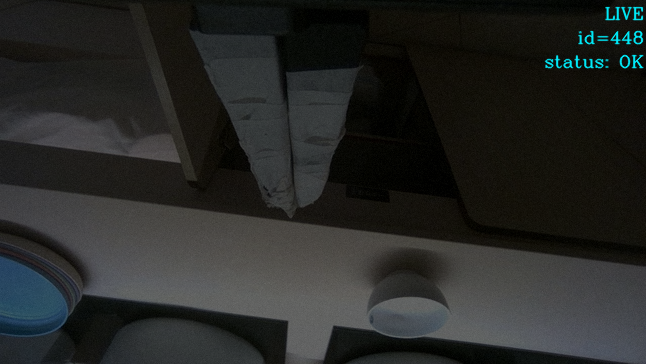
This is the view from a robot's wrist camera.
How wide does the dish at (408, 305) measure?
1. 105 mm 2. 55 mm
1. 105 mm
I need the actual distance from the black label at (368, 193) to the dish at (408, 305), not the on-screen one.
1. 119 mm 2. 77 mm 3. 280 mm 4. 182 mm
4. 182 mm
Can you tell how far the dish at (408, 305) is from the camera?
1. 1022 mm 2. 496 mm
2. 496 mm
